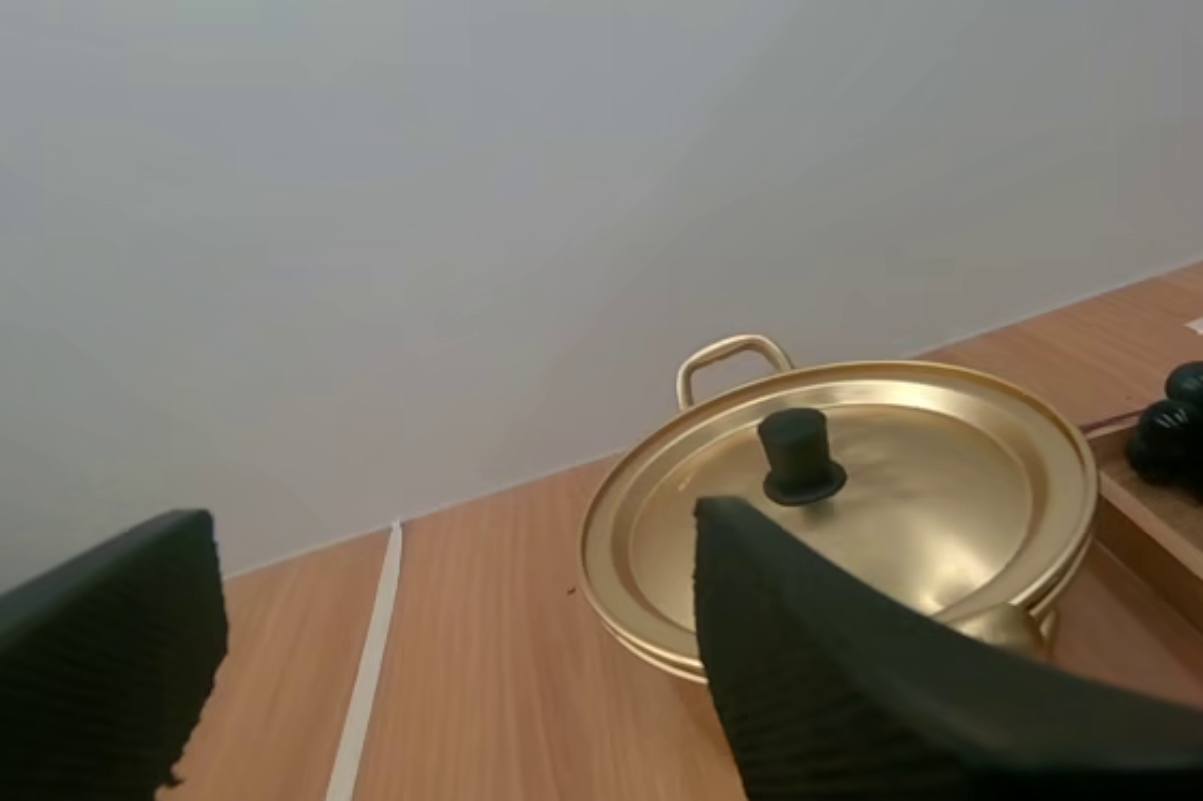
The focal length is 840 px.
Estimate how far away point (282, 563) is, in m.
0.529
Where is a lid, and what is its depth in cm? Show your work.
Pixel: (929, 490)
Endpoints: (597, 490), (1082, 561)
Apparent size = √((1082 - 597)² + (561 - 490)²) = 490 px
Physical size ≈ 16.3 cm
Distance = focal length · physical size / apparent size = 840 · 16.3 / 490 = 27.9 cm
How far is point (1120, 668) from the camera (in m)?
0.266
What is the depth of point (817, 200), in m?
0.455
